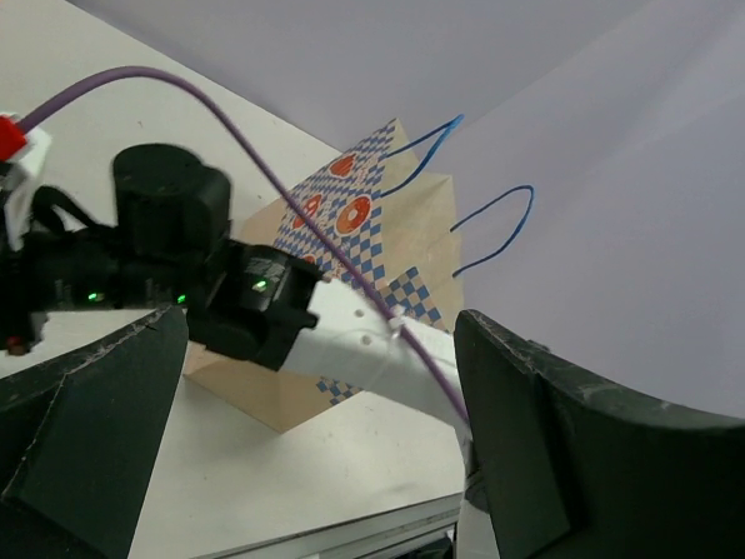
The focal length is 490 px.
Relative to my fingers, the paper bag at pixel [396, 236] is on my right.
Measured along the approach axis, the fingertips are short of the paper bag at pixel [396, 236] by 23.5 cm.
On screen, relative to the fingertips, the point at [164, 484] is lower.
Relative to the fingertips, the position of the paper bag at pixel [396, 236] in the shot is higher.
